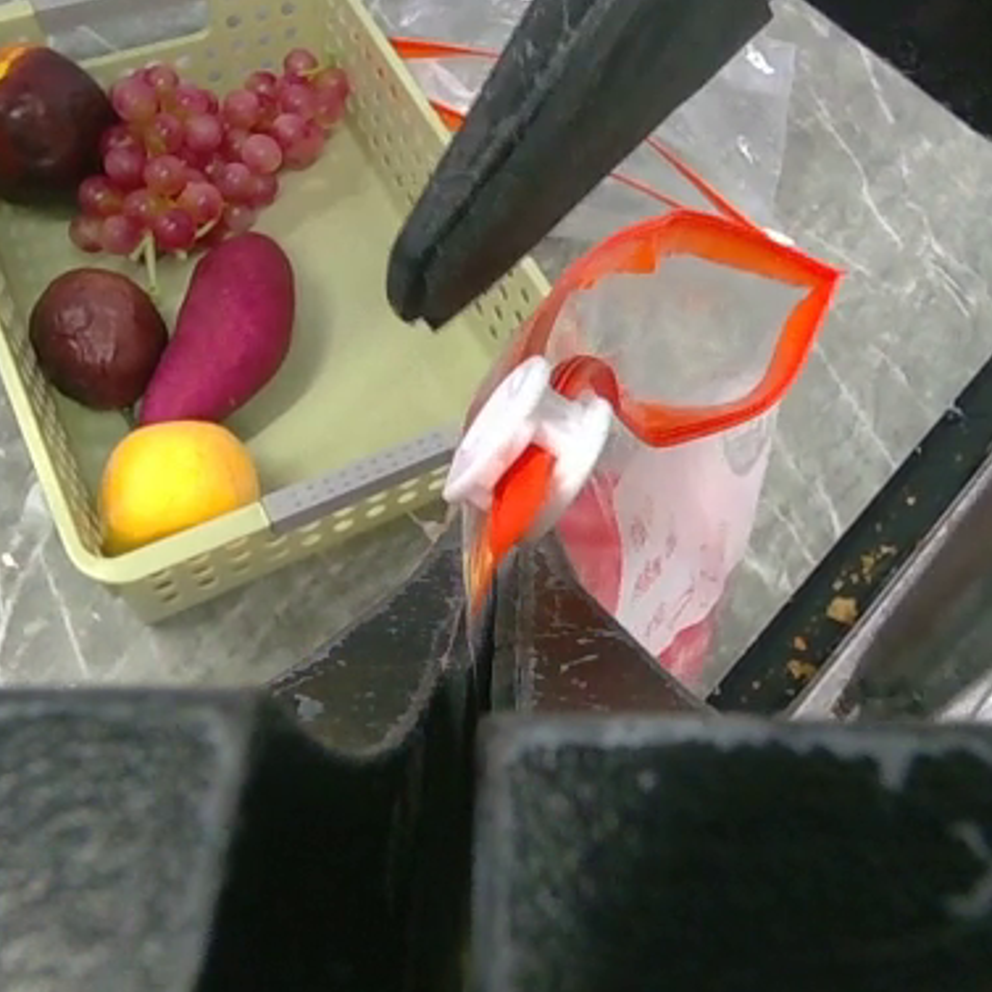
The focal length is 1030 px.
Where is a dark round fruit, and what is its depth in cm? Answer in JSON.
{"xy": [98, 335], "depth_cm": 43.4}
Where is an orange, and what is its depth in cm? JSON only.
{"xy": [177, 482], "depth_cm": 39.4}
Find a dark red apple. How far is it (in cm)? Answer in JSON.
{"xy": [22, 114], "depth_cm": 44.7}
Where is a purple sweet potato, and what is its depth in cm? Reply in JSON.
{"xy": [222, 324], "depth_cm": 44.9}
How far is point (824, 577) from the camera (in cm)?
49.8
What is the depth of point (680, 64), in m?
0.111
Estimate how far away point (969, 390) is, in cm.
56.5
